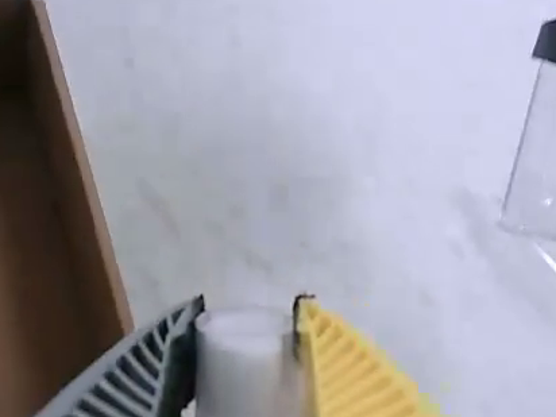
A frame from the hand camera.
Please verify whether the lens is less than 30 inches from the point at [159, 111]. yes
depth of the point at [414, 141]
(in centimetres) approx. 37.1 centimetres
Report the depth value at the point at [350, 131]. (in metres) approx. 0.357 metres
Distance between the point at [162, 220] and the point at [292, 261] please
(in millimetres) approx. 68 millimetres
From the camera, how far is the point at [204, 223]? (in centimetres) approx. 30.1 centimetres
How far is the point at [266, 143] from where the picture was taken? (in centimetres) approx. 33.4 centimetres
